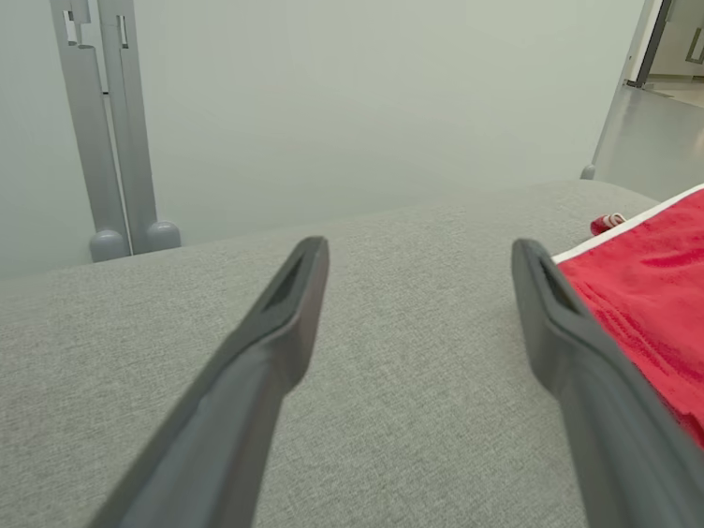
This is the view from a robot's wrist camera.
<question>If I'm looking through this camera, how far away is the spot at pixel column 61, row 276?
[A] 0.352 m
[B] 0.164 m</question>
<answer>[A] 0.352 m</answer>
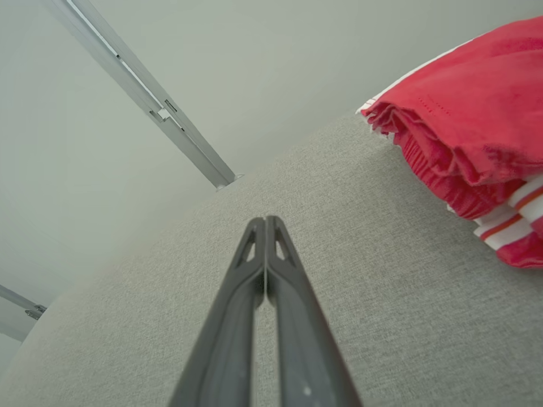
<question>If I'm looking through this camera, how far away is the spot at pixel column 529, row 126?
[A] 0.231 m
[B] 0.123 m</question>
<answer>[B] 0.123 m</answer>
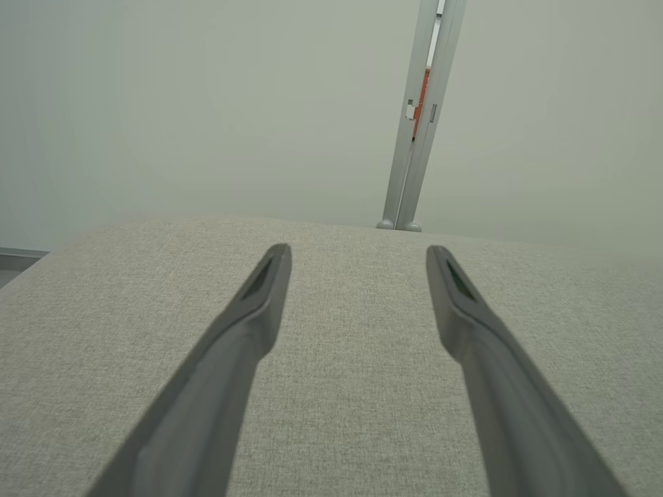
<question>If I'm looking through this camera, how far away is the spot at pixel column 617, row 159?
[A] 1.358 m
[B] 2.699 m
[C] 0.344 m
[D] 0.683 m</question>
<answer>[D] 0.683 m</answer>
